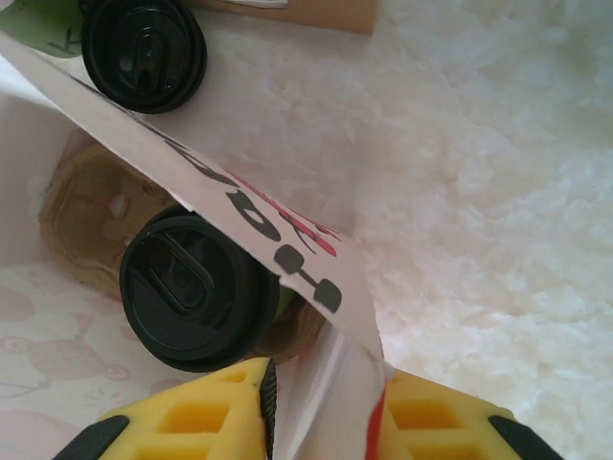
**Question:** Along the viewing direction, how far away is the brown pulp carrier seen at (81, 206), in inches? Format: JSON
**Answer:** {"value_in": 11.4}

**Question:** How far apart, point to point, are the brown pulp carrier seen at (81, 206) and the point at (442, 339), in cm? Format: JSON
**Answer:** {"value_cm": 30.4}

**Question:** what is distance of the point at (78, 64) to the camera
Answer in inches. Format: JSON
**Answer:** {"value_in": 12.5}

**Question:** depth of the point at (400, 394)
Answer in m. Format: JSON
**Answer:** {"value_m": 0.072}

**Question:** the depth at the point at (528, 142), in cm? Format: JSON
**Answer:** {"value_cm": 28.7}

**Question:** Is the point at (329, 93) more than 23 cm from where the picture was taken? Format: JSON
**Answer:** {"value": true}

